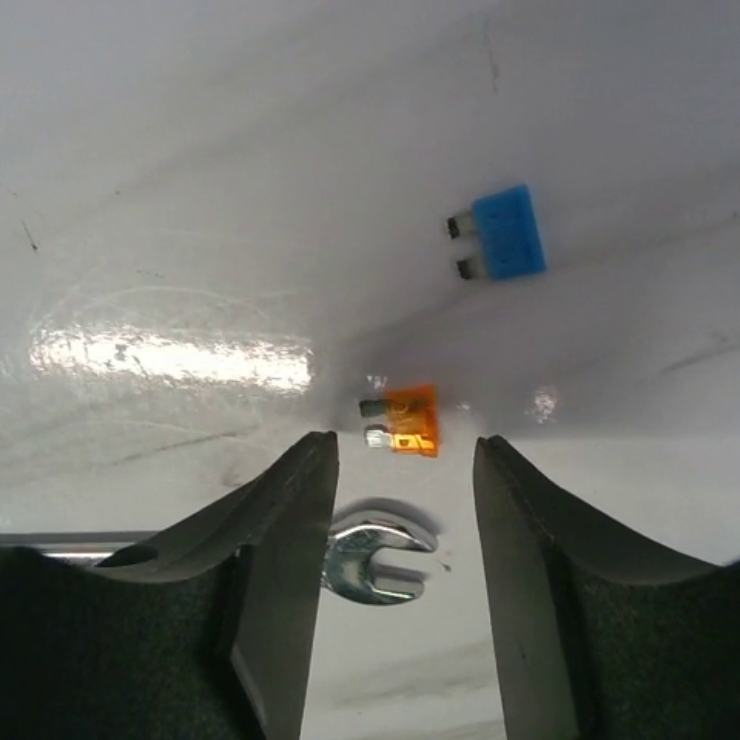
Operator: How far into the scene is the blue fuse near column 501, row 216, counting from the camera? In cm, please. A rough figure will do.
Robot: 13
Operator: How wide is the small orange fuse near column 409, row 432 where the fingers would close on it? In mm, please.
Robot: 19
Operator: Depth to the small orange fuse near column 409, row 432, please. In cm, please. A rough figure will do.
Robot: 15
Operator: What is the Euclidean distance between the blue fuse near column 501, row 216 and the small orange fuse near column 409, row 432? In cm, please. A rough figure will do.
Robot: 6
